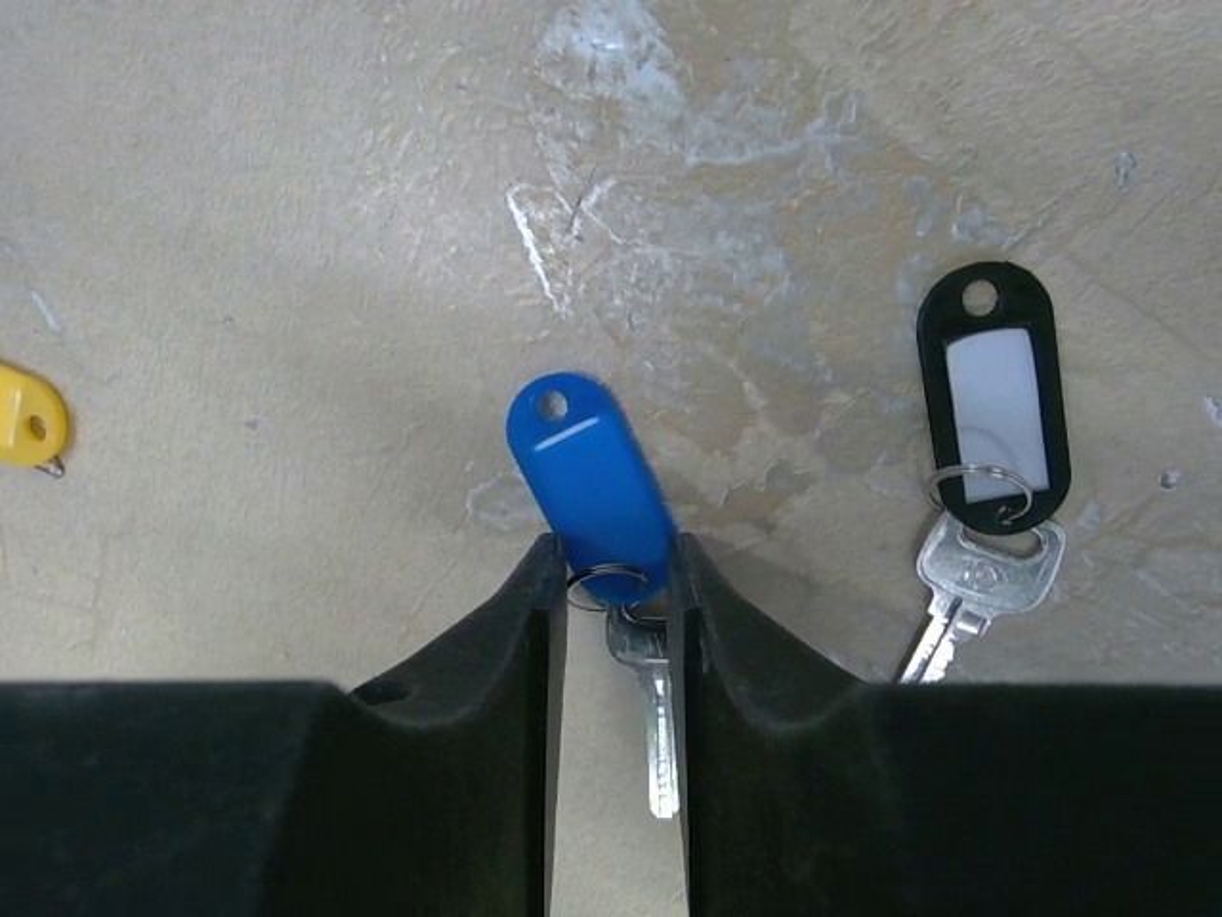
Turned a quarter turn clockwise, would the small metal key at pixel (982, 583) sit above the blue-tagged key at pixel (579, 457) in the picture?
no
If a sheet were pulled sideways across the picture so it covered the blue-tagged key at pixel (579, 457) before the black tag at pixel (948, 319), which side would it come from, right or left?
left
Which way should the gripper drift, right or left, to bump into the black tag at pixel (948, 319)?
right
